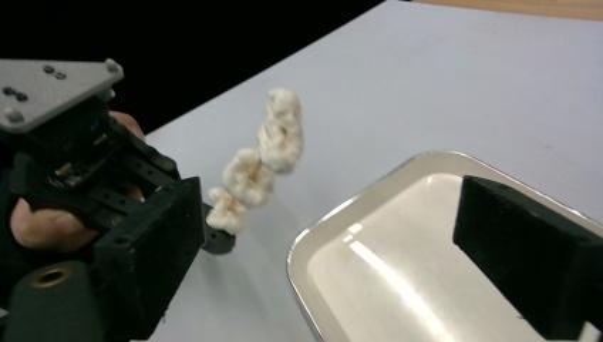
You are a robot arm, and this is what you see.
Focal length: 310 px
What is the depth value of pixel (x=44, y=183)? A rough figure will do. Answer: 18 centimetres
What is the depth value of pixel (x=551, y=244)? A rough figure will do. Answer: 6 centimetres
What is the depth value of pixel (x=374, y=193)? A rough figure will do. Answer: 23 centimetres
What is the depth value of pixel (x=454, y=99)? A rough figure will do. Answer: 29 centimetres
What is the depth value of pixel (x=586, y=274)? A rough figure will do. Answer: 6 centimetres
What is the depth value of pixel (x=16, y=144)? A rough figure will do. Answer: 17 centimetres
